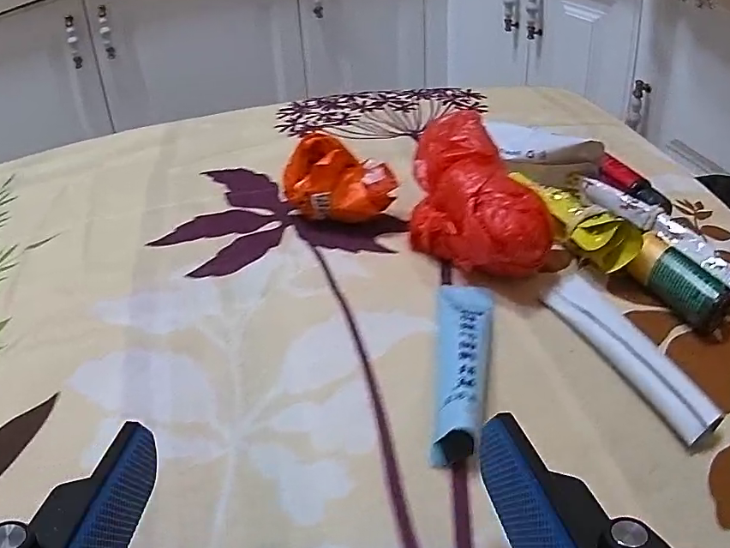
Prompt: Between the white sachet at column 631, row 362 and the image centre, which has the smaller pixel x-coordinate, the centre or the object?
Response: the centre

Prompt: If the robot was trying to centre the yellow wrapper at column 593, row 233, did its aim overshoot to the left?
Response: yes

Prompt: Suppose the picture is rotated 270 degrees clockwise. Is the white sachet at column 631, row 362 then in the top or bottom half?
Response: top

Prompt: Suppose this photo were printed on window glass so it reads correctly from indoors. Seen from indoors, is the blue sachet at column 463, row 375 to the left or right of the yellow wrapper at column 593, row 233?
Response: left

